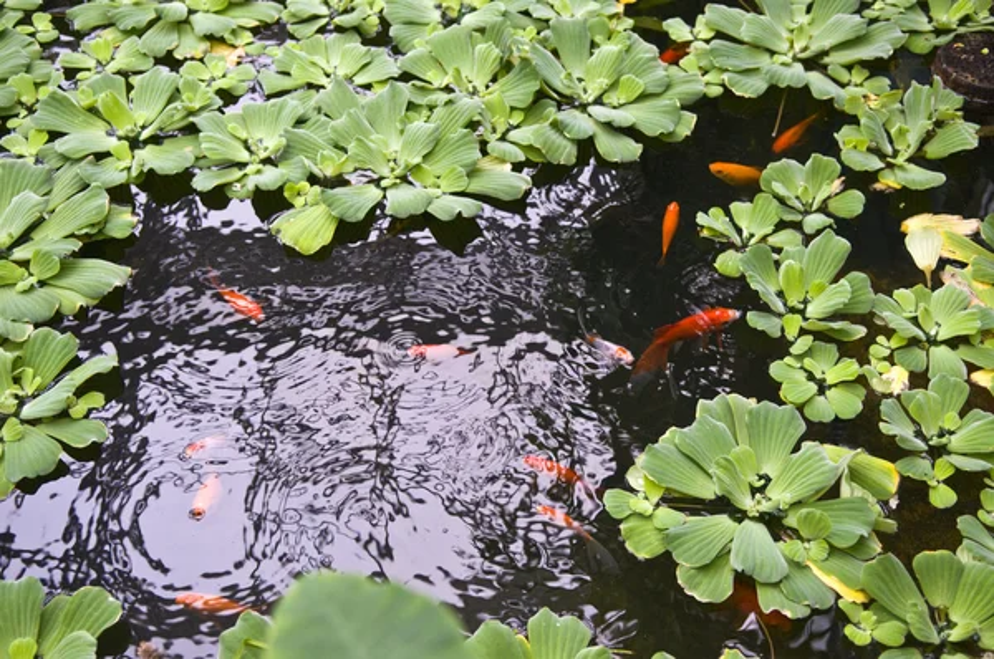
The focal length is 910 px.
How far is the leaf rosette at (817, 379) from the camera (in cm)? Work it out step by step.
Edges: (769, 374), (862, 374)
Actual span: about 21.3 cm
Apparent span = 862 - 769 = 93 px
Distance from the camera = focal length * actual span / apparent span = 910 * 21.3 / 93 = 208.4 cm
